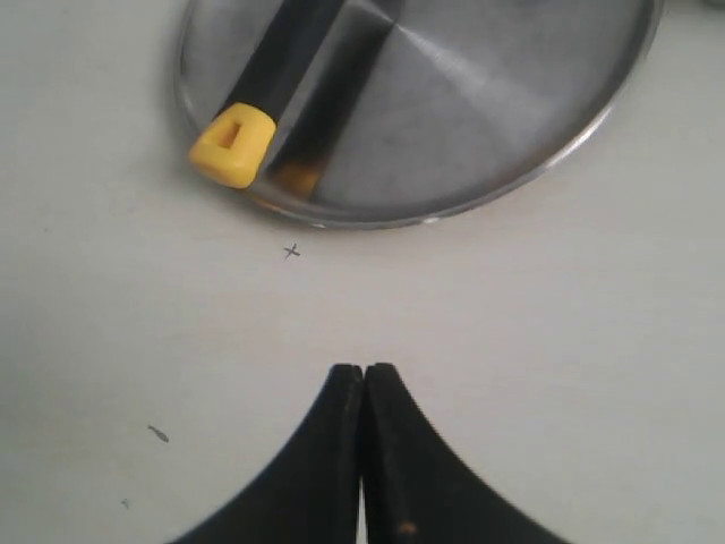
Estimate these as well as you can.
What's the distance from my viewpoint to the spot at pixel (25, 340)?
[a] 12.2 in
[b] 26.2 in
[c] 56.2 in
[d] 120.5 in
[a]
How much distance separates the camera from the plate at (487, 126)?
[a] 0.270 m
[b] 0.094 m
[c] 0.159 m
[a]
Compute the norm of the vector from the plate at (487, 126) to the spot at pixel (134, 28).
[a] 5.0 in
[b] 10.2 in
[b]
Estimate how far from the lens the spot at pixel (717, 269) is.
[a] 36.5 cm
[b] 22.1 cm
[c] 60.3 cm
[b]
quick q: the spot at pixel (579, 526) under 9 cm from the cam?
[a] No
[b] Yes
[a]
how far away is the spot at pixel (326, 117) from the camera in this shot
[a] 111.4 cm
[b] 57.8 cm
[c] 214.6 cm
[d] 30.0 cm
[d]
